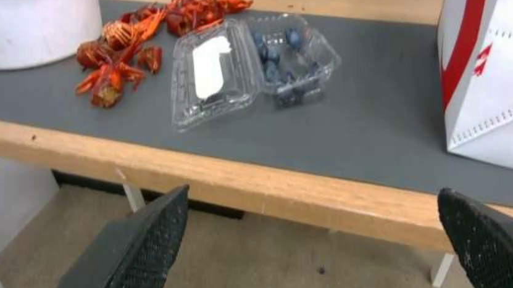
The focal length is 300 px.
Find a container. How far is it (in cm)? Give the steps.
Pixel: (218, 68)
Opposite edges: (172, 82), (331, 46)
Size in the image = sqrt((331 - 172)^2 + (82 - 46)^2) = 163 px
True size ≈ 21.3 cm
Depth = focal length * true size / size in the image = 300 * 21.3 / 163 = 39.2 cm
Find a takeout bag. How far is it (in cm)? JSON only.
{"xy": [511, 21], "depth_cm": 24.4}
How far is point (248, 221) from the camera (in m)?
1.319
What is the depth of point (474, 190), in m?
0.281
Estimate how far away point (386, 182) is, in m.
0.288
